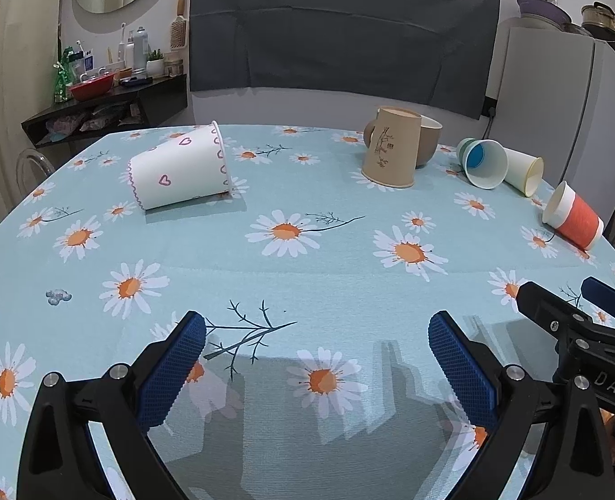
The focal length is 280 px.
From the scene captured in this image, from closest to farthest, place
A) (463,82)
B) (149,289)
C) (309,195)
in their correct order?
(149,289) < (309,195) < (463,82)

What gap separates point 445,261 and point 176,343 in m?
0.21

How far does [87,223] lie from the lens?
21.4 centimetres

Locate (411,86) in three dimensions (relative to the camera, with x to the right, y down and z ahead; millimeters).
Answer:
(383, -597, 843)

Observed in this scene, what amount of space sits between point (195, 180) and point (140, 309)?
12.2cm

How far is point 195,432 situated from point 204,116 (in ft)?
3.51

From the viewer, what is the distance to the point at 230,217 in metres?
0.24

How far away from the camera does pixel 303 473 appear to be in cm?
9.5

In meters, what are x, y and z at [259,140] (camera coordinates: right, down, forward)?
(-0.075, -0.169, 0.403)

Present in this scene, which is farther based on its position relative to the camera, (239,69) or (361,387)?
(239,69)

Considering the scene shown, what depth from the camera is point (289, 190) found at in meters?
0.28

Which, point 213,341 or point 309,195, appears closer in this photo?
point 213,341

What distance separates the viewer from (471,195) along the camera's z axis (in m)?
0.32

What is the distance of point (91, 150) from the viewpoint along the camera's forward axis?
36.6 cm

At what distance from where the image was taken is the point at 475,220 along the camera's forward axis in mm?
273

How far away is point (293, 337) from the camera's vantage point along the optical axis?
0.15m

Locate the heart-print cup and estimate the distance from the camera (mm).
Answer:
(181,171), 215 mm

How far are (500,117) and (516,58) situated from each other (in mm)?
277

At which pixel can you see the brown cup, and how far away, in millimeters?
(391, 147), 287 millimeters
